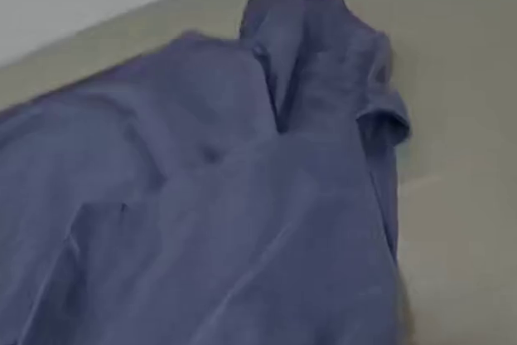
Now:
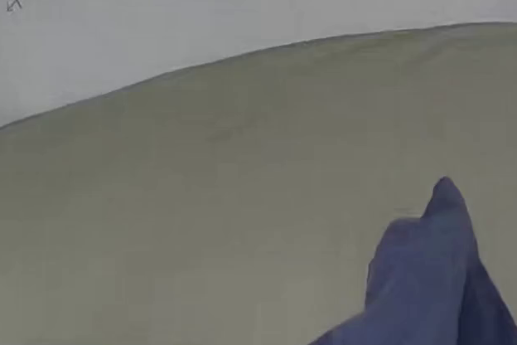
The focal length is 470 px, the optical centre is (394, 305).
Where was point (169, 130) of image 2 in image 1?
[112, 41]
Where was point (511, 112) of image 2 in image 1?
out of view
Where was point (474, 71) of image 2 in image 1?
out of view
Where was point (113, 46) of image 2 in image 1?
out of view
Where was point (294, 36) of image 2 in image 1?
out of view
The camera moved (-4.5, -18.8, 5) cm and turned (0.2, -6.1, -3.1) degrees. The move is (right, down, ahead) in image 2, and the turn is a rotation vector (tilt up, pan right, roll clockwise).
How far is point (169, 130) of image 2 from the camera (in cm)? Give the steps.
Same point in image 1: (112, 41)
Lens distortion: too large to triangulate
Depth ≈ 55.5 cm
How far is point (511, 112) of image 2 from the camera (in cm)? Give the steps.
Same point in image 1: out of view, so can't triangulate
Depth ≈ 45.4 cm
